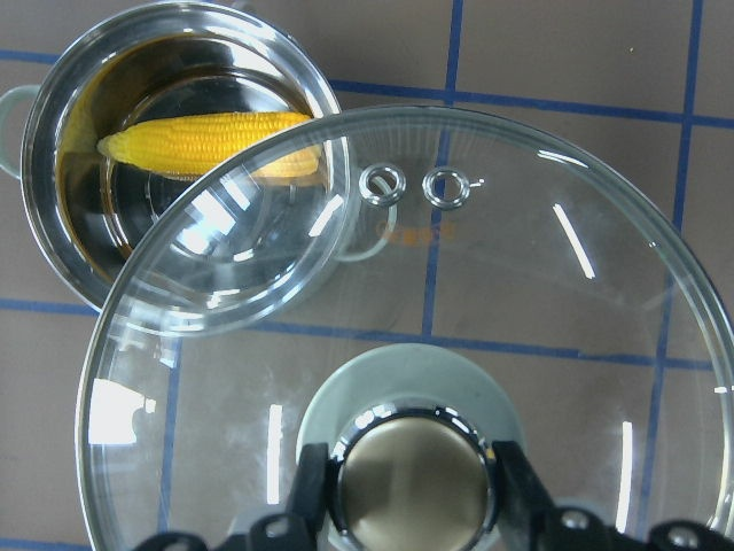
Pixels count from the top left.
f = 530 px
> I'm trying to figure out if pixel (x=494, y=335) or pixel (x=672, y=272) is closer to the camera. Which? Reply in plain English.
Looks like pixel (x=672, y=272).
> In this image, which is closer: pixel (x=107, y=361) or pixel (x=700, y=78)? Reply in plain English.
It's pixel (x=107, y=361).
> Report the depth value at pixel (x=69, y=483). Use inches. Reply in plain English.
The camera is 20.6 in from pixel (x=69, y=483).
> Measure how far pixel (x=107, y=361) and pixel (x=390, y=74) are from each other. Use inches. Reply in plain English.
approx 15.5 in
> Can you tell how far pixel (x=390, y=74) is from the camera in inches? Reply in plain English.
I'd say 20.1 in.
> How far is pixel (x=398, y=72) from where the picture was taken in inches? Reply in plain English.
I'd say 20.1 in.
